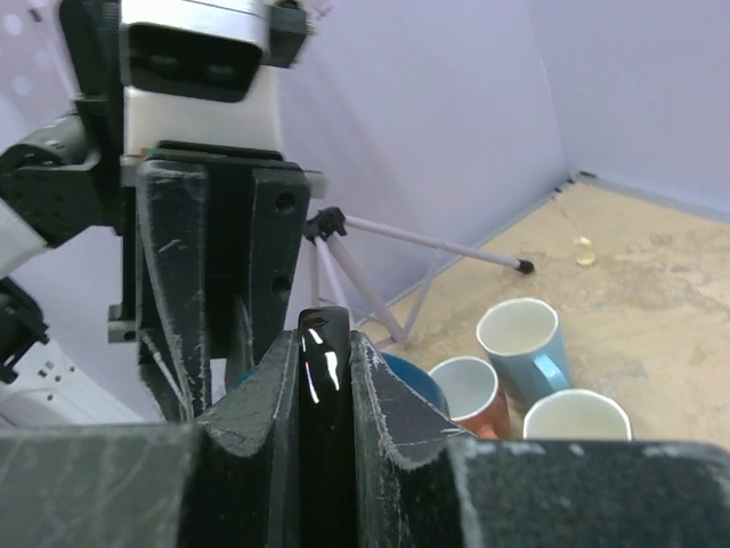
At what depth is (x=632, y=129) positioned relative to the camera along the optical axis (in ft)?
2.48

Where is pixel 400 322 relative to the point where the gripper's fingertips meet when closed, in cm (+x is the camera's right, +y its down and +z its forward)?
(6.7, 4.9, 64.3)

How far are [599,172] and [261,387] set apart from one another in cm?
90.4

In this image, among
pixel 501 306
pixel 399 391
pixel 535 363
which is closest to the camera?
pixel 399 391

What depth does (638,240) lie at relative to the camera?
70.5 centimetres

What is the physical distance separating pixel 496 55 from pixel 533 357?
53.4 centimetres

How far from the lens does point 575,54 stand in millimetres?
766

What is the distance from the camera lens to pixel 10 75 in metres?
0.53

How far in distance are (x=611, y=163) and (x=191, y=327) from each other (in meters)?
0.83

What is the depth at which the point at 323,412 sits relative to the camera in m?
0.11

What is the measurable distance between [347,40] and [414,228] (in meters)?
0.32

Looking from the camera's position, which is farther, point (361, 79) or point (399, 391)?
point (361, 79)

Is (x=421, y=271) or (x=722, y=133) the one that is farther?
(x=421, y=271)

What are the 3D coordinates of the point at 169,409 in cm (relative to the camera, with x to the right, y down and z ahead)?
(-8.1, 5.6, 19.8)

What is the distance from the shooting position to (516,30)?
80.2cm

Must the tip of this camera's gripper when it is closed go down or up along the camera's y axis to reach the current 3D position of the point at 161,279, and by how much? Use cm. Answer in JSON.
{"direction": "up", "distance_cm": 2.6}

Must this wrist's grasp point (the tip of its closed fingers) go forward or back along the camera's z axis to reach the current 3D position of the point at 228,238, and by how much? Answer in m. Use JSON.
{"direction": "forward", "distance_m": 0.033}

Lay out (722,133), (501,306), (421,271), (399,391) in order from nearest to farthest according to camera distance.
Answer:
(399,391) < (501,306) < (722,133) < (421,271)

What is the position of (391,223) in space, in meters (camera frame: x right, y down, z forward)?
(0.044, -0.086, 0.848)

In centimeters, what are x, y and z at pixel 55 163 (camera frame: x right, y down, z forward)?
(-16.2, -5.8, 24.8)

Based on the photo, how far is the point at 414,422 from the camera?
80 mm

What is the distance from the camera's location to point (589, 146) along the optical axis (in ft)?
2.83

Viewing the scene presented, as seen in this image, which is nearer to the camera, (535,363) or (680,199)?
(535,363)

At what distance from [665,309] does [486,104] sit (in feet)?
1.39

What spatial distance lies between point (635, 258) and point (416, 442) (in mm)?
705

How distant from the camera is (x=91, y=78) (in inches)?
8.93

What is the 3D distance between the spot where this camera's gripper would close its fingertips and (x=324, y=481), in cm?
4.5
